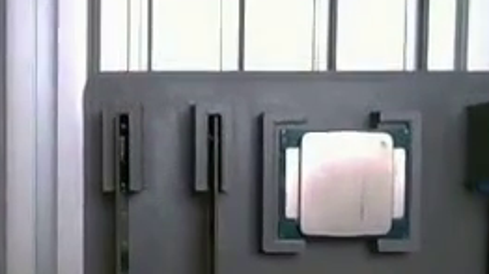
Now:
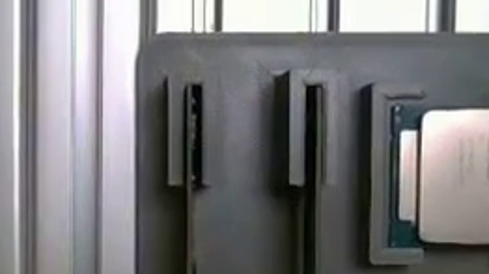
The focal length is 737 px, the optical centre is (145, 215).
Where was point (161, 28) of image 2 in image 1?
[103, 67]
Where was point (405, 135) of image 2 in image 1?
[290, 151]
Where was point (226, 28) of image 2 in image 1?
[154, 67]
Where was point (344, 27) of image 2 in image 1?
[247, 65]
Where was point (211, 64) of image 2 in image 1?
[137, 97]
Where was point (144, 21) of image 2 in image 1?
[90, 61]
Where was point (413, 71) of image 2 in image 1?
[297, 102]
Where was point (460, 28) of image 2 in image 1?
[338, 66]
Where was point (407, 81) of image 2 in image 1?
[292, 109]
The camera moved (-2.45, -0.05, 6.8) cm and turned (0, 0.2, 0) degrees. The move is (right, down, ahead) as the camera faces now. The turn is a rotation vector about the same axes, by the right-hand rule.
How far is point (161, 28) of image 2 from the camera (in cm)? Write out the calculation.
In image 1: (103, 67)
Lens distortion: small
Without the rotation = (103, 67) rotated by (0, -0.2, 0) degrees = (100, 67)
Shift in x = 100 − 161 = -61 px
Pixels from centre = 100 − 145 = -45 px
Depth = (focal length × move right − pixels from centre × move ahead) ÷ shift = (737 × (-2.45) − (-45) × 6.8) ÷ (-61) = (-1805.65 − (-306)) ÷ (-61) = -1499.65 ÷ (-61) = 24.6 cm
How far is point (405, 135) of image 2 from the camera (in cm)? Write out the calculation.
In image 1: (290, 151)
Lens distortion: small
Without the rotation = (290, 151) rotated by (0, -0.2, 0) degrees = (287, 151)
Shift in x = 287 − 405 = -118 px
Pixels from centre = 287 − 145 = 142 px
Depth = (focal length × move right − pixels from centre × move ahead) ÷ shift = (737 × (-2.45) − 142 × 6.8) ÷ (-118) = (-1805.65 − 965.6) ÷ (-118) = -2771.25 ÷ (-118) = 23.5 cm
